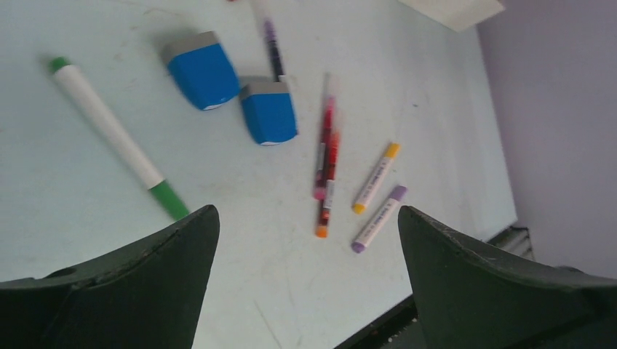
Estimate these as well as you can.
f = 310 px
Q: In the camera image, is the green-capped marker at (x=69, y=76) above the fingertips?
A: Yes.
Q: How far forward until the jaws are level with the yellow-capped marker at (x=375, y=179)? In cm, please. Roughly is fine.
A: Roughly 15 cm.
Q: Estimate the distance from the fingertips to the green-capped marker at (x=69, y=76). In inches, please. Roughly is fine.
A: Roughly 7 in.
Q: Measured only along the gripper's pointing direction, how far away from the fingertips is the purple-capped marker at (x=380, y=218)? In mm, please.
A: Roughly 111 mm.
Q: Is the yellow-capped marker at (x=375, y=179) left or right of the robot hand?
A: Right.
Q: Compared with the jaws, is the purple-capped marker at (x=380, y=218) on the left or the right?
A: Right.
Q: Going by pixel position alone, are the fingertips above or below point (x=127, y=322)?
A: Above.
